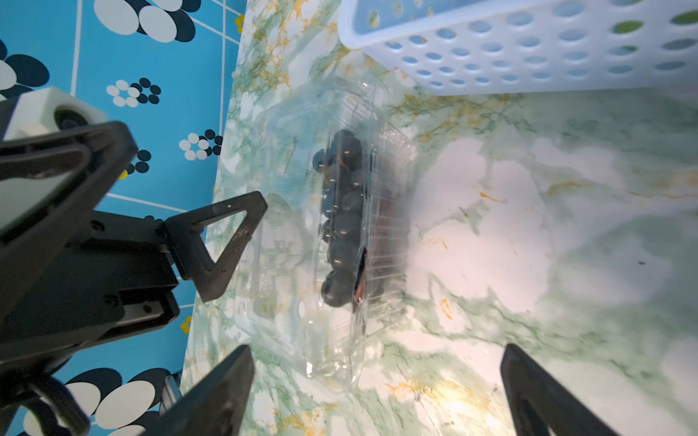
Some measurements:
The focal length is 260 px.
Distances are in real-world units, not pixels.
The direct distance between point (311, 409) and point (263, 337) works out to 9.6cm.
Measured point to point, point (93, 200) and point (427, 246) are 16.9cm apart.
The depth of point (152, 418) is 55.9cm.
